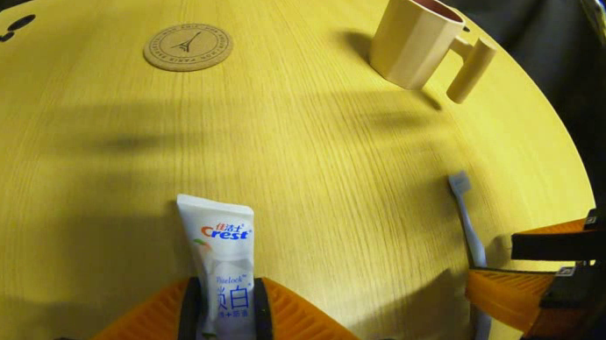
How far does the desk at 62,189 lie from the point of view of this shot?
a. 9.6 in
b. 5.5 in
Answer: b
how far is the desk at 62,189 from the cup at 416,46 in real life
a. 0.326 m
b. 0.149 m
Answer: a
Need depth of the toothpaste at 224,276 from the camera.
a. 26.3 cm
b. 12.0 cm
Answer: b
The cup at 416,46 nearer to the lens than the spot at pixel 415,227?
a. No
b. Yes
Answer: a
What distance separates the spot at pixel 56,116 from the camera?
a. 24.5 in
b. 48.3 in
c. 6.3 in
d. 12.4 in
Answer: c
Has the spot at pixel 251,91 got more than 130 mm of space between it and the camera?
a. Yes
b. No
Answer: a
